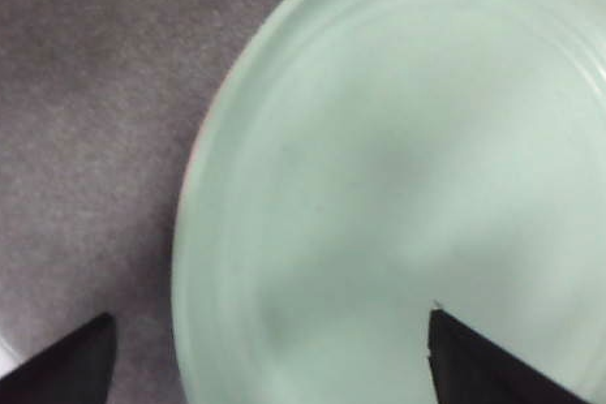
Along the direction of approach, how far does the pale green plate at (x=446, y=127) lie ahead of the tips?
9.7 cm
Follow the gripper's pointing line: does it get within 5 cm of the pale green plate at (x=446, y=127)? (Y/N)
N
